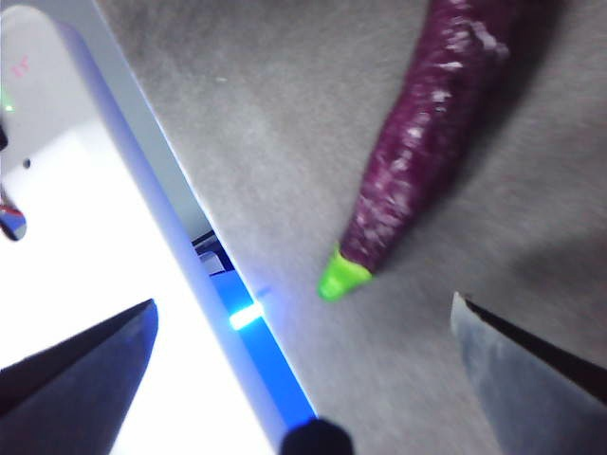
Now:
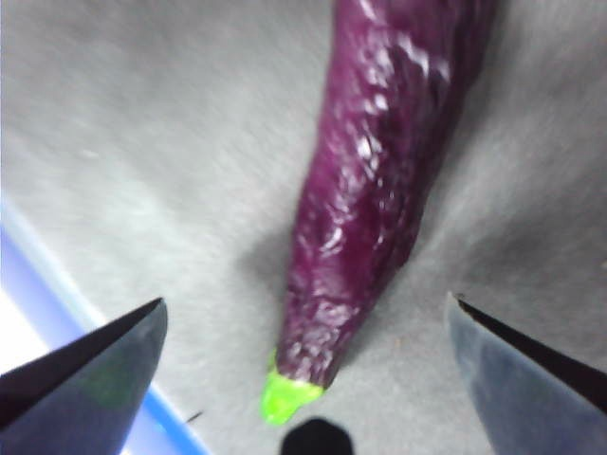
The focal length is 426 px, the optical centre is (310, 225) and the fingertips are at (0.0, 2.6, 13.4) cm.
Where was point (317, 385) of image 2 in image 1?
[367, 269]
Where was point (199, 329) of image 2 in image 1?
[279, 227]
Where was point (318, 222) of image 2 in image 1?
[393, 145]
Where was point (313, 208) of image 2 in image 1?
[392, 135]
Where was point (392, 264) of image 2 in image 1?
[439, 187]
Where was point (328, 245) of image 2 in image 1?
[399, 161]
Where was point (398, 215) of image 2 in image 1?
[452, 150]
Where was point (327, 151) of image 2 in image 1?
[410, 96]
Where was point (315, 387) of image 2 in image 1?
[366, 270]
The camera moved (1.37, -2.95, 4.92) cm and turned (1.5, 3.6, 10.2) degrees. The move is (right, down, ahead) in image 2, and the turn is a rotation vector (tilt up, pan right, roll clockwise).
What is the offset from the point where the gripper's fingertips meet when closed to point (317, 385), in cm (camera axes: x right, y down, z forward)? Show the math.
Same point in image 1: (367, 269)
Lens distortion: small
With the camera's turn undone = (367, 269) rotated by (-1.5, -3.6, -10.2) degrees = (348, 272)
Parallax in y = 272 − 385 = -113 px
Pixels from centre = 272 − 225 = 47 px
Depth = (focal length × move down − pixels from centre × move ahead) / parallax = (426 × (-2.95) − 47 × 4.92) / (-113) = (-1256.7 − 231.24) / (-113) = -1487.94 / (-113) = 13.2 cm
Right of the camera = (x − centre x) × depth / focal length = (317 − 310) × 13.2 / 426 = 0.2 cm
Down from the camera = (y − centre y) × depth / focal length = (385 − 225) × 13.2 / 426 = 5.0 cm
From the fingertips = (right, down, depth) − fingertips = (0.2, 5.0, 13.2) − (0.0, 2.6, 13.4) = (0.2, 2.4, -0.2) cm
Is that point where the fingertips would close? no
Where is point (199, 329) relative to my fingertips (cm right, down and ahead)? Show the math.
Same point in image 1: (279, 227)
Lens distortion: small
With the camera's turn undone = (279, 227) rotated by (-1.5, -3.6, -10.2) degrees = (254, 246)
Parallax in y = 246 − 329 = -83 px
Pixels from centre = 246 − 225 = 21 px
Depth = (focal length × move down − pixels from centre × move ahead) / parallax = (426 × (-2.95) − 21 × 4.92) / (-83) = (-1256.7 − 103.32) / (-83) = -1360.02 / (-83) = 16.4 cm
Right of the camera = (x − centre x) × depth / focal length = (199 − 310) × 16.4 / 426 = -4.3 cm
Down from the camera = (y − centre y) × depth / focal length = (329 − 225) × 16.4 / 426 = 4.0 cm
From the fingertips = (right, down, depth) − fingertips = (-4.3, 4.0, 16.4) − (0.0, 2.6, 13.4) = (-4.3, 1.4, 3.0) cm
Is that point where the fingertips would close? no
